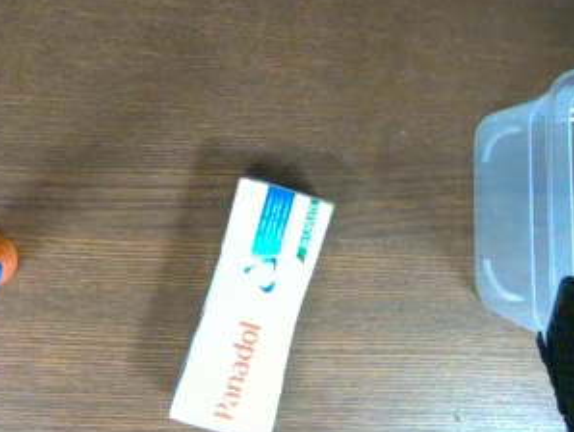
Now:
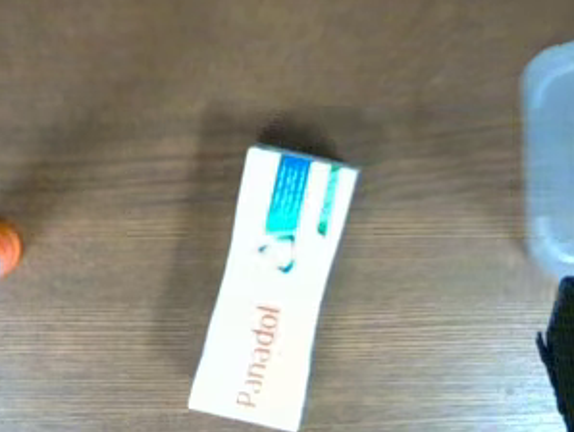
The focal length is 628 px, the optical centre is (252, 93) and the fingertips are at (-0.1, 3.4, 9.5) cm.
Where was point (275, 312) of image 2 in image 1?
[255, 329]
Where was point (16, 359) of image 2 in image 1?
[2, 370]
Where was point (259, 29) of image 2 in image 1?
[252, 77]
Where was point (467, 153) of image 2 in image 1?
[425, 199]
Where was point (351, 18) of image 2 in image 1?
[331, 74]
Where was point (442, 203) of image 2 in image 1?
[402, 242]
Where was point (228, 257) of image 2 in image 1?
[212, 279]
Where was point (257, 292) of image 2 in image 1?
[240, 309]
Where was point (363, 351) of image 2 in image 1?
[328, 375]
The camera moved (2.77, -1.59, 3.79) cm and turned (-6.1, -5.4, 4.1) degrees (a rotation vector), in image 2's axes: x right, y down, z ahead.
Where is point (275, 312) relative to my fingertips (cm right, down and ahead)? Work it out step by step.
Same point in image 1: (255, 329)
Lens distortion: small
Corrected for the turn = (255, 329) rotated by (6.1, 5.4, -4.1) degrees = (327, 254)
Parallax in y = 254 − 312 = -58 px
Pixels from centre = 254 − 93 = 161 px
Depth = (focal length × move down − pixels from centre × move ahead) / parallax = (628 × (-1.59) − 161 × 3.79) / (-58) = (-998.52 − 610.19) / (-58) = -1608.71 / (-58) = 27.7 cm
Right of the camera = (x − centre x) × depth / focal length = (275 − 252) × 27.7 / 628 = 1.0 cm
Down from the camera = (y − centre y) × depth / focal length = (312 − 93) × 27.7 / 628 = 9.7 cm
Offset = (right, down, depth) − fingertips = (1.0, 9.7, 27.7) − (-0.1, 3.4, 9.5) = (1.1, 6.3, 18.2) cm
Between the fingers? no
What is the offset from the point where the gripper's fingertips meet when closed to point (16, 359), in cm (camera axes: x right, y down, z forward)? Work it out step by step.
Same point in image 1: (2, 370)
Lens distortion: small
Corrected for the turn = (2, 370) rotated by (6.1, 5.4, -4.1) degrees = (93, 300)
Parallax in x = 93 − 16 = 77 px
Pixels from centre = 93 − 252 = -159 px
Depth = (focal length × move right − pixels from centre × move ahead) / parallax = (628 × 2.77 − (-159) × 3.79) / 77 = (1739.56 − (-602.61)) / 77 = 2342.17 / 77 = 30.4 cm
Right of the camera ≈ -11.6 cm
Down from the camera ≈ 13.0 cm
Offset = (right, down, depth) − fingertips = (-11.6, 13.0, 30.4) − (-0.1, 3.4, 9.5) = (-11.5, 9.6, 20.9) cm
Between the fingers? no
